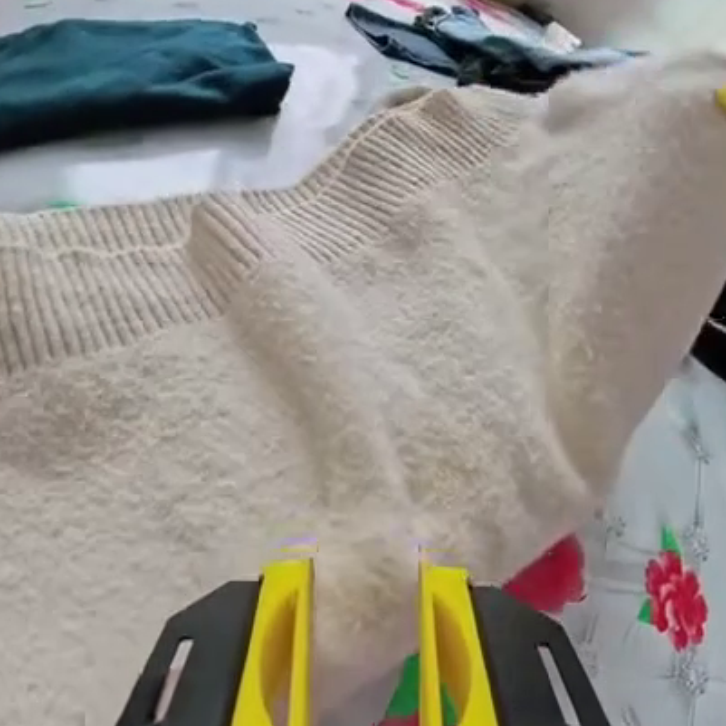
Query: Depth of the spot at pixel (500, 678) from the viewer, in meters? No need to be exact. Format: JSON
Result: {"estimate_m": 0.07}
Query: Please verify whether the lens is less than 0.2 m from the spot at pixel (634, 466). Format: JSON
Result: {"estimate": false}
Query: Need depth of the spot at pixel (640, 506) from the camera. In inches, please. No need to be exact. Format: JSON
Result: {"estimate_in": 13}
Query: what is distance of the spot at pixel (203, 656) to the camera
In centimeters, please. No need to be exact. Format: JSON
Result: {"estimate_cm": 8}
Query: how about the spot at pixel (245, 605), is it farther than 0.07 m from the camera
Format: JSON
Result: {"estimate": true}
